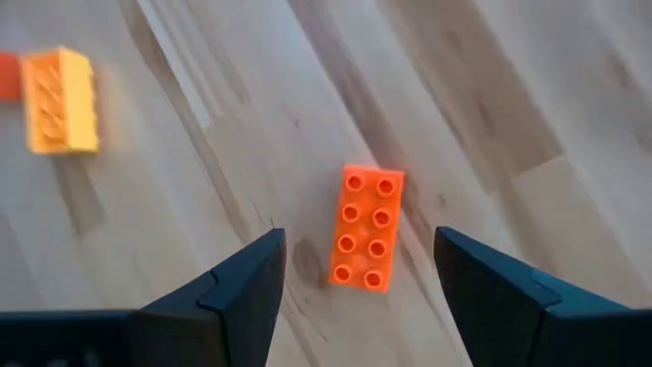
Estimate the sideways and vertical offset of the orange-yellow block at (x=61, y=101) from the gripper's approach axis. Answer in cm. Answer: 18.8cm left / 3.1cm up
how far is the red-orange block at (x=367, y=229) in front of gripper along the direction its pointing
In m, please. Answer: 0.057m
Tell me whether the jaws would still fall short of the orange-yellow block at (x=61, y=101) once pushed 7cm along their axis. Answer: yes
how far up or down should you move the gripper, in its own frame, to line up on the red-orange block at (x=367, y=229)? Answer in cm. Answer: 2.7cm down
